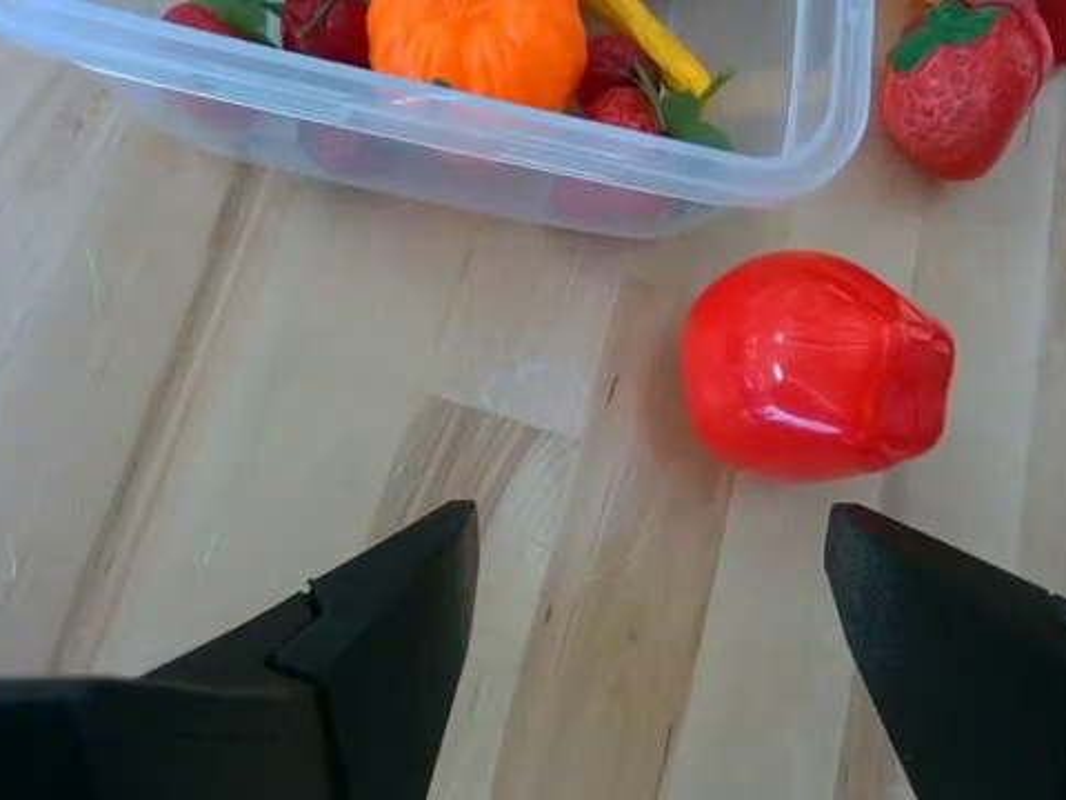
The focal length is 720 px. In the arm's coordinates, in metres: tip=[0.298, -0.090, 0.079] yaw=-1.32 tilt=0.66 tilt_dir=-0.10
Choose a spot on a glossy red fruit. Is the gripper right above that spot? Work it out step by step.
Glossy red fruit: at (818, 358)
Spot straight below the gripper: (553, 562)
Offset right in the image ≈ 0.046 m
Offset up in the image ≈ 0.040 m
Image right, in the arm's axes = (cos(yaw), sin(yaw)) = (cos(-1.32), sin(-1.32)) = (0.248, -0.969)
Image up, in the arm's axes = (-sin(yaw), cos(yaw)) = (0.969, 0.248)
Move = offset right · image right + offset up · image up = 0.046 · (0.248, -0.969) + 0.040 · (0.969, 0.248) = (0.050, -0.035) m
New position = tip + move = (0.298, -0.090) + (0.050, -0.035) = (0.348, -0.125) m
Distance to move = √(0.050² + (-0.035)²) = 0.061 m
Lined up (within 0.02 m)? 0.061 ≥ 0.02, so no
